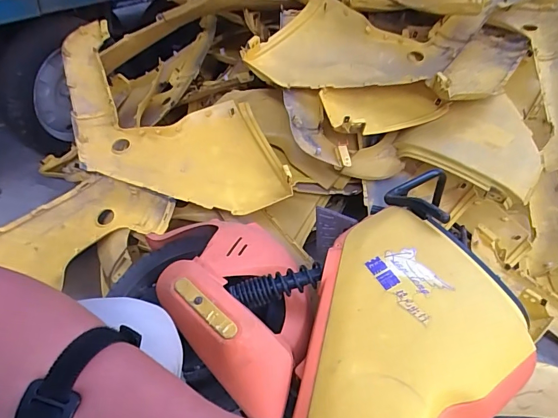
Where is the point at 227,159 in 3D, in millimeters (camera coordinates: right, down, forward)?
(-128, -125, 1017)

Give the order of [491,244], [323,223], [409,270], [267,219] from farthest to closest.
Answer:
[491,244], [267,219], [323,223], [409,270]

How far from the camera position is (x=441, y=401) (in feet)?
1.724

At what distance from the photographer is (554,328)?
0.962 meters

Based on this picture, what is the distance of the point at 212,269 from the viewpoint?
72.6 cm

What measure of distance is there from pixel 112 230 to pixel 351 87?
2.223 ft

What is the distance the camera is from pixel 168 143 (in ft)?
3.335

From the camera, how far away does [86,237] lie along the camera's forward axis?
93.7cm

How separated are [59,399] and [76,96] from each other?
101.2 centimetres

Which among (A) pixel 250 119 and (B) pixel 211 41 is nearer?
(A) pixel 250 119

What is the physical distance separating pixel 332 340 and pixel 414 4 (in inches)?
37.17

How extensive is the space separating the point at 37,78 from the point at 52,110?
0.355 ft

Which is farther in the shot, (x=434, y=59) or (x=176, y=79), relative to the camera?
(x=176, y=79)

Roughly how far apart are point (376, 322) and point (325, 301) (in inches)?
3.37

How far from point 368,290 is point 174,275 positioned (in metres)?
0.329

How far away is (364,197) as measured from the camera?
103.2 centimetres

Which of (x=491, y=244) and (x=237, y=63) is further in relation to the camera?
(x=237, y=63)

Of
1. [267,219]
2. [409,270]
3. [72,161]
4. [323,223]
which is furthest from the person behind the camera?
[72,161]

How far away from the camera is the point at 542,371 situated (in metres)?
0.771

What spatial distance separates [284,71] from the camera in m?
1.027

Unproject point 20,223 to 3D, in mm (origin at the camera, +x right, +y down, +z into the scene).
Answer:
(-601, 34, 964)

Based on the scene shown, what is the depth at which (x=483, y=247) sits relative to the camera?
3.565ft

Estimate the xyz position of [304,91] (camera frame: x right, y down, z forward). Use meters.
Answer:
(0.067, -0.302, 1.035)
